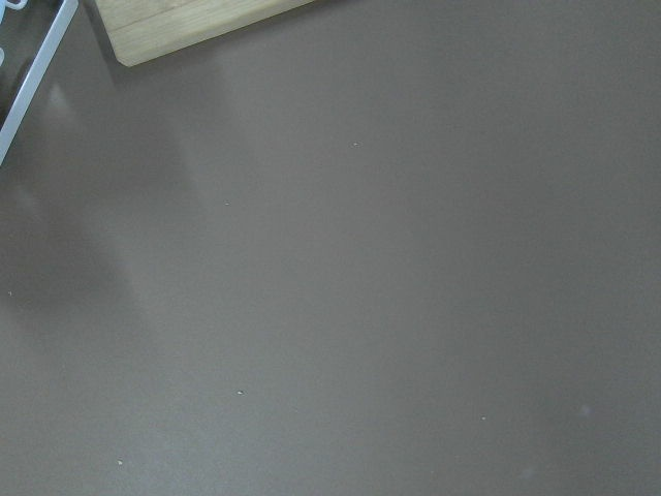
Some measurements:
Any idea how far the surface at (343, 49) is from the surface at (494, 133)? Measure in cm. -> 12.4
Give me the depth of the surface at (343, 49). Measure in cm. -> 34.2
Could you estimate how far the surface at (140, 217) is from the camera? Measure in cm. -> 35.5
Distance of the surface at (426, 259) relative to the surface at (319, 92)? Measure in cm. -> 14.4
Could you estimate how far the surface at (319, 92) is from the camera? Measure in cm. -> 34.5
the camera and the surface at (73, 148) more than 20 centimeters apart? -> Yep
How far from the camera would you say the surface at (426, 259) is? Measure in cm. -> 35.8
the depth at the surface at (494, 133)? Measure in cm. -> 34.8
